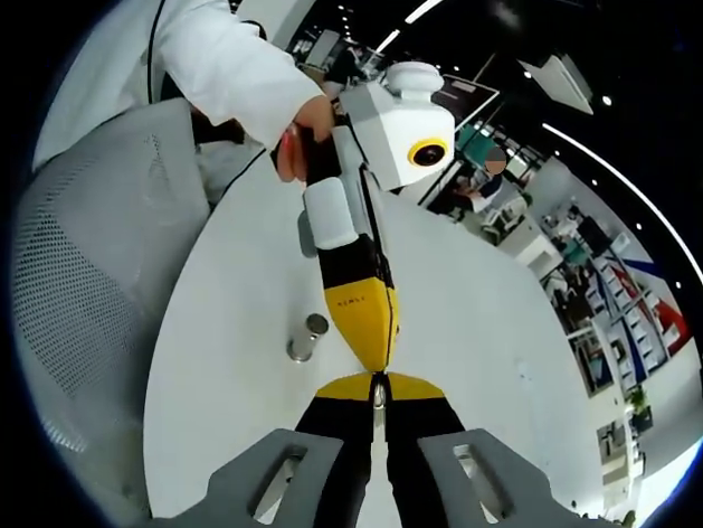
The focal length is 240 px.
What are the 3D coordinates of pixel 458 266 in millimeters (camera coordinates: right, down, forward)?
(245, 6, 504)

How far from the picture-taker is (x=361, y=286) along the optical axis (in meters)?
0.105

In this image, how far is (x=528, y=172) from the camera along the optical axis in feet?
13.201

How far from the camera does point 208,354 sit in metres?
0.180

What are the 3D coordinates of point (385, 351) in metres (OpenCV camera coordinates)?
(0.015, 0.041, 0.105)

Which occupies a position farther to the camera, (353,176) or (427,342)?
(427,342)

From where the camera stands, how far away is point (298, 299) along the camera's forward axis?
0.883ft

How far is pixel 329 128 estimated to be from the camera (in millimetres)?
125

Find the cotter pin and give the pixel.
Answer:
[379, 388]

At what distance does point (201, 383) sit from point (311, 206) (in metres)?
0.181

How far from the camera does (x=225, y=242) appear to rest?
0.271 metres

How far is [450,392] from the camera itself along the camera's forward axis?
267 millimetres

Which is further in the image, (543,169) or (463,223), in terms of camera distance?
(543,169)

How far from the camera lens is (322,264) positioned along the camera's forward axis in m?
0.111

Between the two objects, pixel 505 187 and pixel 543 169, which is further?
pixel 543 169

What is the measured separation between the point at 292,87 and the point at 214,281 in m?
0.206

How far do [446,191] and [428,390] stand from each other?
2.435m

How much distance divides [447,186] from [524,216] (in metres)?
1.757
